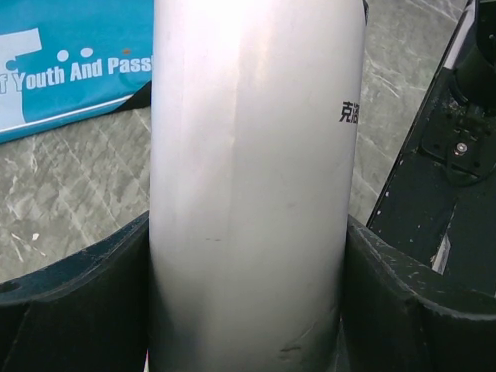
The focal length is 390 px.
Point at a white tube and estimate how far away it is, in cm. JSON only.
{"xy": [260, 17], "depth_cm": 8.8}
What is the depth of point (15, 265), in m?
0.335
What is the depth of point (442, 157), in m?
0.372
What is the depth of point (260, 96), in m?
0.090
